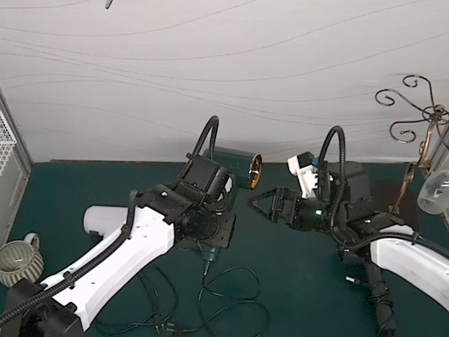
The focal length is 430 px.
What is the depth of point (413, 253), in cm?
59.6
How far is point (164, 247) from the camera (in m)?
0.588
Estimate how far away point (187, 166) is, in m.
0.679
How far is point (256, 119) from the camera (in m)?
1.156
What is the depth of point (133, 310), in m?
0.950
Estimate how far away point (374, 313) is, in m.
0.930
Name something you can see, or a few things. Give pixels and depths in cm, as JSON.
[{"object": "green dryer black cord", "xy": [171, 331], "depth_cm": 91.4}, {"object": "clear wine glass", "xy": [437, 189], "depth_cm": 87.4}, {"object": "metal glass holder stand", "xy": [440, 121], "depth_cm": 88.6}]
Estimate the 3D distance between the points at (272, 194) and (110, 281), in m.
0.372
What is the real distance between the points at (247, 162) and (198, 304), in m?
0.349
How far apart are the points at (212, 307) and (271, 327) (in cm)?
13.8
